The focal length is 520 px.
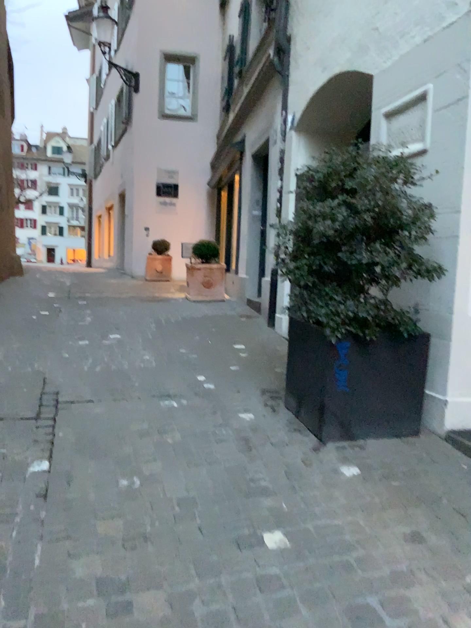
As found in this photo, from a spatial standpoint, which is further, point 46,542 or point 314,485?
point 314,485

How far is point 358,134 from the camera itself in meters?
3.81

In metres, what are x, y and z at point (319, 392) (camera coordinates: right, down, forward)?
(0.47, 0.47, 2.88)

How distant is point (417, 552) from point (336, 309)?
1.23 metres

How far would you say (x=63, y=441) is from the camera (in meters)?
2.71

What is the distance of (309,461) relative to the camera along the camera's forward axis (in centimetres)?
257

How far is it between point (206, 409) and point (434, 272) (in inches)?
61.3

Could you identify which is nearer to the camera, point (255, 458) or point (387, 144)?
point (255, 458)

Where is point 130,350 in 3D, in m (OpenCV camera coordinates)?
(-0.89, 0.37, 4.42)

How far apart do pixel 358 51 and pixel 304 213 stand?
189 cm

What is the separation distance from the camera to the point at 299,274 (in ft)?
9.68

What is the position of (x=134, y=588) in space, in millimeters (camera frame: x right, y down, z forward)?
(-318, 899, 1661)

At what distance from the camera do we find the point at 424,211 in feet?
8.96

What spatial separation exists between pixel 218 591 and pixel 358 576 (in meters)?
0.48

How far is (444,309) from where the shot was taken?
283 cm

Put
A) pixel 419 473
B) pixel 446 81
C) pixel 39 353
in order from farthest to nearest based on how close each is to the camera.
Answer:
pixel 39 353, pixel 446 81, pixel 419 473

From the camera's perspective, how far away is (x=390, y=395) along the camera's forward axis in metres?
2.90

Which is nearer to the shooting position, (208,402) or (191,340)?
(208,402)

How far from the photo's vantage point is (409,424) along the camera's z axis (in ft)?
9.62

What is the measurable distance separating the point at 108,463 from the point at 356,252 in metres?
1.63

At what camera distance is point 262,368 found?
4.16 m

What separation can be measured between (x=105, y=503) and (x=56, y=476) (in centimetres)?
34

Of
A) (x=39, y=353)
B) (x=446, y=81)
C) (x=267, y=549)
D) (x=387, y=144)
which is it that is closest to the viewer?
(x=267, y=549)
